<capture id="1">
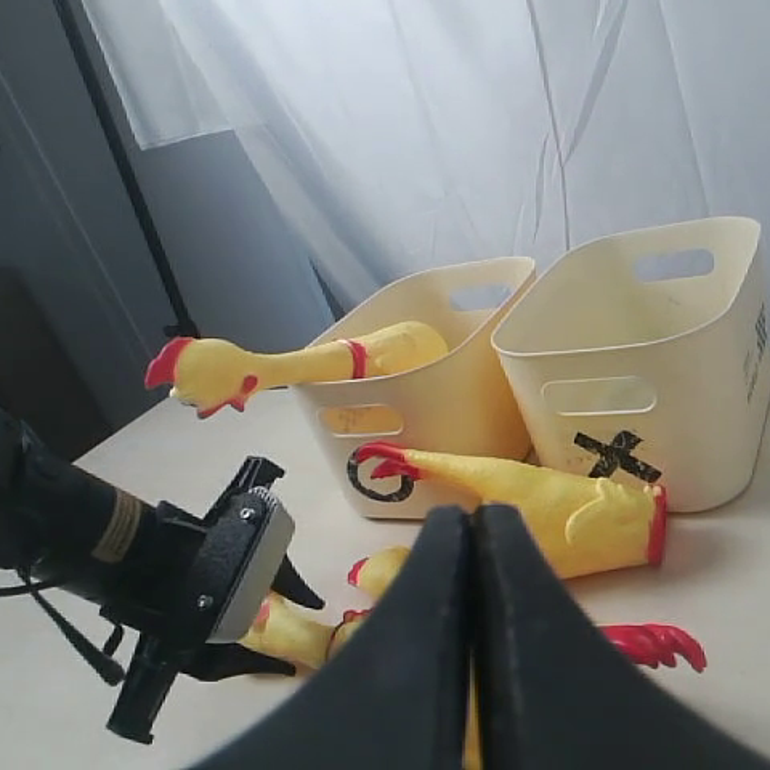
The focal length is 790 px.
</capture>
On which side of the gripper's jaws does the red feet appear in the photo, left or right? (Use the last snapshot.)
right

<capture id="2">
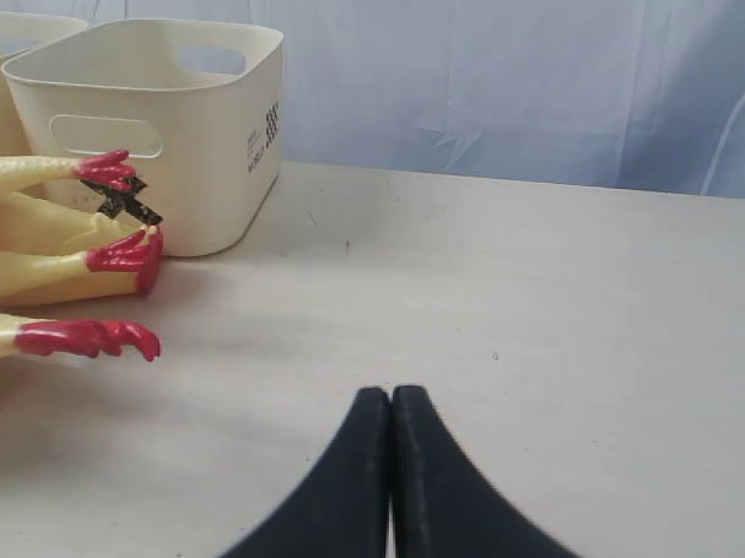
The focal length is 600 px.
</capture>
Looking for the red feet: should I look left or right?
left

